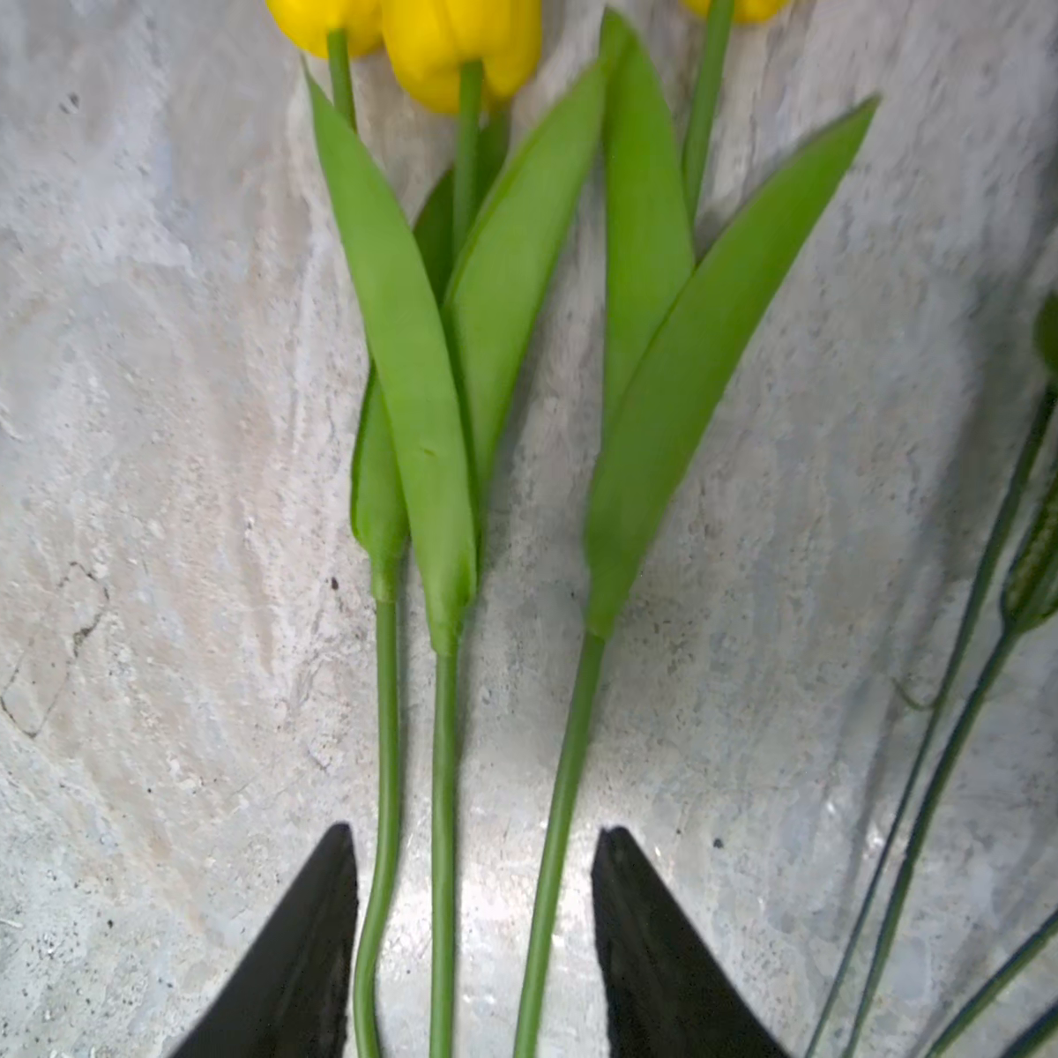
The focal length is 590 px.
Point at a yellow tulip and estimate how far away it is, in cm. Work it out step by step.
Position in the image: (437, 34)
Endpoints: (389, 57), (539, 57)
Size in pixels = 539 − 389 = 150 px
Real size ≈ 3.4 cm
Distance from the camera = focal length × real size ÷ size in pixels = 590 × 3.4 ÷ 150 = 13.4 cm
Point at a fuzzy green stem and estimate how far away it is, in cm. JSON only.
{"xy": [578, 725], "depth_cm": 14.0}
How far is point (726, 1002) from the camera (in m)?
0.06
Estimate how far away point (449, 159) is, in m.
0.15
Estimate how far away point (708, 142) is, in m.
0.13
